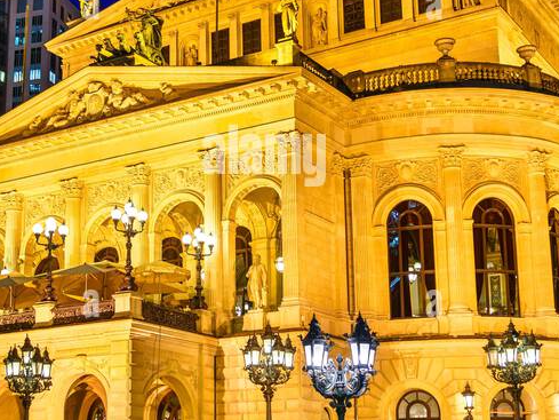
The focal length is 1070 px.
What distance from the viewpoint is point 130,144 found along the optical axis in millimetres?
42261

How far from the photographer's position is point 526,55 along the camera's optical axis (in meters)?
41.5

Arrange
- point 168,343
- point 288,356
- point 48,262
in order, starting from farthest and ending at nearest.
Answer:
point 48,262, point 168,343, point 288,356

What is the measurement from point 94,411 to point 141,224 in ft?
24.4

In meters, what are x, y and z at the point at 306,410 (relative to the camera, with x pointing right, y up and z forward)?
(0.91, -6.68, 35.64)

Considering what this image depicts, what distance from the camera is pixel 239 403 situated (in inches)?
1452

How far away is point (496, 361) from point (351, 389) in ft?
21.4

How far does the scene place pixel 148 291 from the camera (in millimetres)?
40525

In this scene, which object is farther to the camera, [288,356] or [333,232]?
[333,232]

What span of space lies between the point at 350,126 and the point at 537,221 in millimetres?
7919

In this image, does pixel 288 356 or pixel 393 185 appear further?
pixel 393 185

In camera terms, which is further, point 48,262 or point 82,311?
point 48,262

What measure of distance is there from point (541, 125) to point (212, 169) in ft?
41.5

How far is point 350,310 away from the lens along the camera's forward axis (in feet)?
130

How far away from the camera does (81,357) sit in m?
35.9

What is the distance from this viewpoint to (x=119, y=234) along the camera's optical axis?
42.3m

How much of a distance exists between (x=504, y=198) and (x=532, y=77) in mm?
5227

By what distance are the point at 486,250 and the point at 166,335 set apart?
40.9 feet

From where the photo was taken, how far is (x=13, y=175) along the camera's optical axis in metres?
45.8

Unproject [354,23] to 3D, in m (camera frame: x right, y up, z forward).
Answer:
(3.34, 8.29, 47.49)

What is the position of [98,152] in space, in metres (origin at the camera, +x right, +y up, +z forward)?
(-7.32, 2.32, 43.08)

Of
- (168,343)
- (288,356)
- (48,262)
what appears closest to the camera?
(288,356)

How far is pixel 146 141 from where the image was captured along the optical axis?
137 feet
